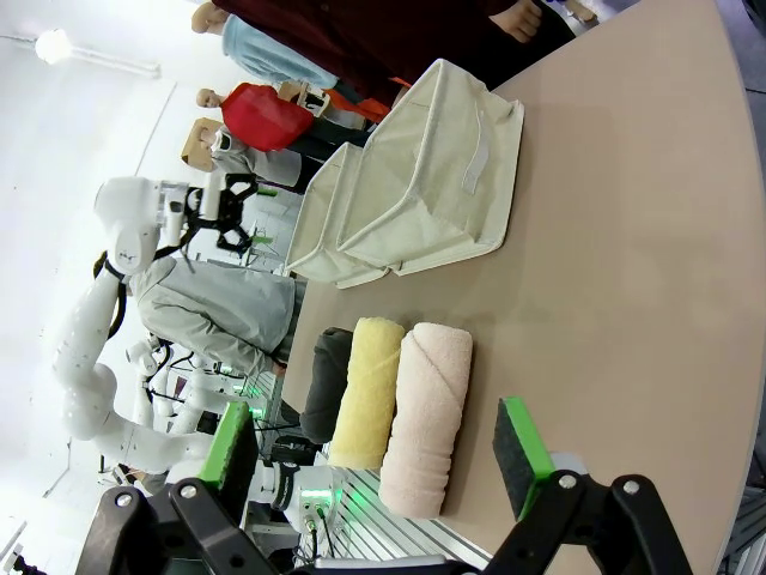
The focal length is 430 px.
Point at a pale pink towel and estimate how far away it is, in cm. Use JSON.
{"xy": [435, 362], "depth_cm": 45.8}
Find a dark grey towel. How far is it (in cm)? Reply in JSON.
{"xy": [333, 344], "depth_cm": 75.0}
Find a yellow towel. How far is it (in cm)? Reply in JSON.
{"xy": [363, 428], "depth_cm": 58.0}
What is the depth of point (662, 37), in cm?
32.0
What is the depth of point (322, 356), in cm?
75.5
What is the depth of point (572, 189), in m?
0.410
